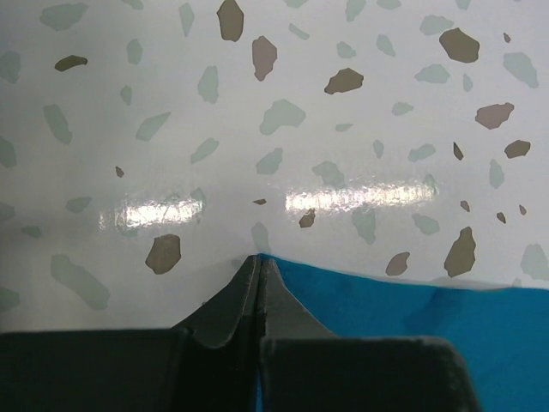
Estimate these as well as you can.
1. How far away from the viewer does the surface at (528, 372) sit?
A) 25.7 cm
B) 16.0 cm
C) 6.2 cm
D) 9.9 cm
B)
2. What distance is the surface at (529, 312) from the camera at?
A) 7.4 cm
B) 16.1 cm
C) 35.0 cm
D) 76.1 cm
B)
3. Checking: how far is the surface at (159, 144) from the surface at (467, 227)?
A) 7.1 cm
B) 15.1 cm
B)
4. I need to know if the surface at (227, 24) is closer than 10 cm to the camera.
A) No
B) Yes
A)
5. I want to know how far the surface at (159, 144) is from the camera.
A) 15.1 cm
B) 25.7 cm
A)
6. What distance separates the surface at (273, 103) from the camera?
A) 15.5 cm
B) 23.0 cm
A)
7. Estimate the true distance between the surface at (227, 24) and the surface at (464, 225).
A) 10.5 cm
B) 20.7 cm
C) 14.8 cm
C)
8. What's the depth to the surface at (464, 225)?
A) 16.1 cm
B) 6.2 cm
C) 10.0 cm
D) 3.8 cm
A)
